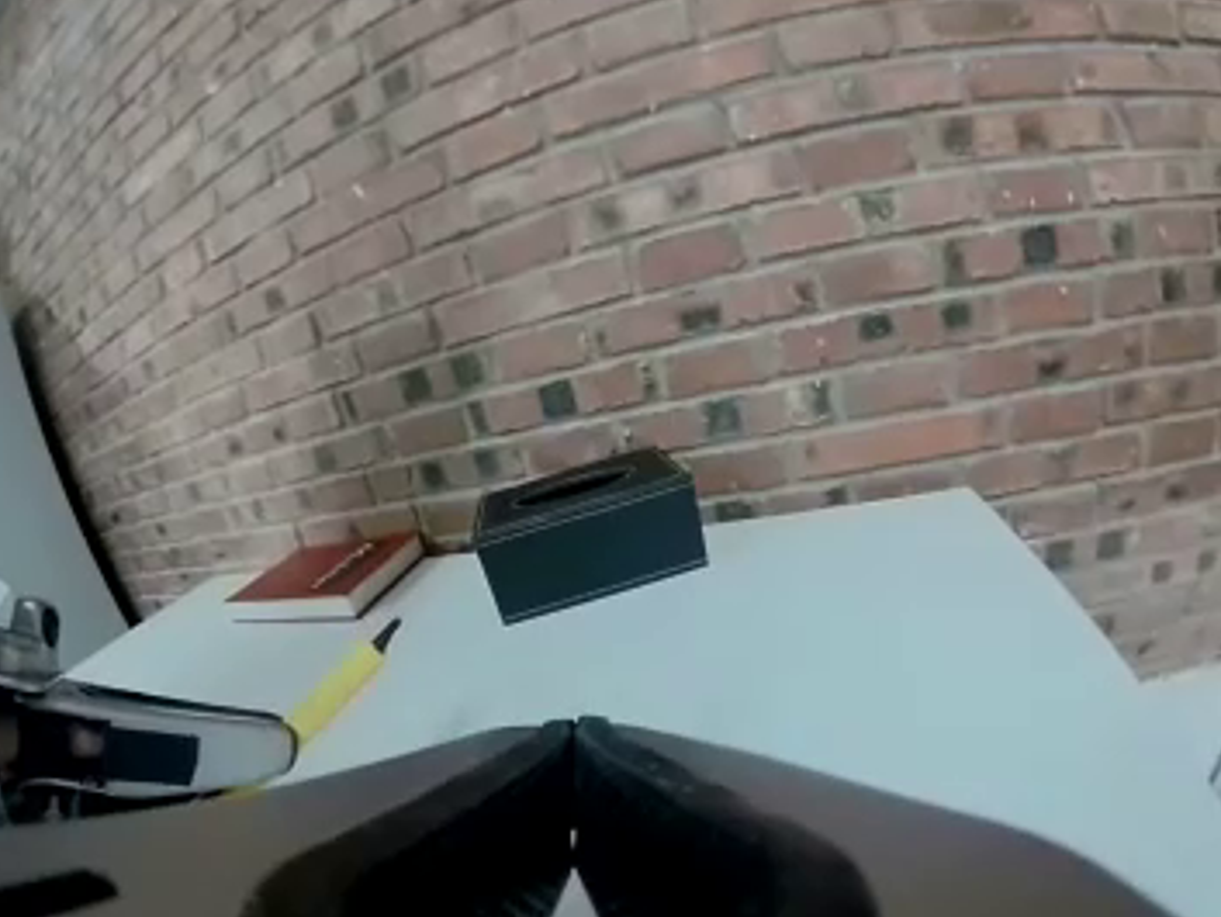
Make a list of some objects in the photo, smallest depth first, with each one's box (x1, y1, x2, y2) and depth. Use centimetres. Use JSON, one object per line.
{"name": "black tissue box", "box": [474, 450, 706, 623], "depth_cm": 44.9}
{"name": "red book", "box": [225, 533, 422, 619], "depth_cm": 59.5}

